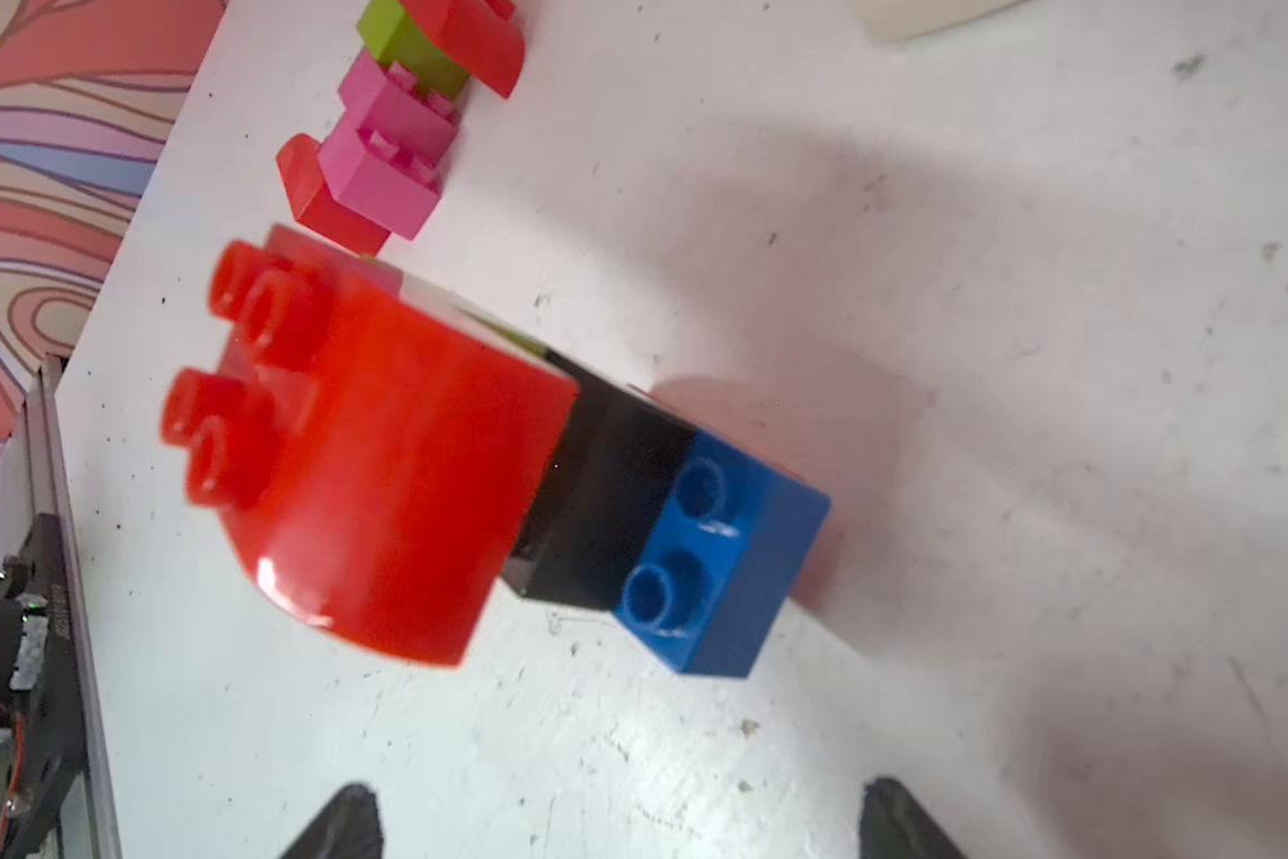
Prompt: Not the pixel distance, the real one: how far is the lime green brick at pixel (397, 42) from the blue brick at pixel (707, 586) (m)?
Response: I'd say 0.233 m.

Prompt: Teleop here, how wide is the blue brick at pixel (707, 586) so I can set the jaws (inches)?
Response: I'd estimate 0.9 in.

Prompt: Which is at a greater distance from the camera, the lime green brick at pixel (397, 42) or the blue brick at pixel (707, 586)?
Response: The lime green brick is further away.

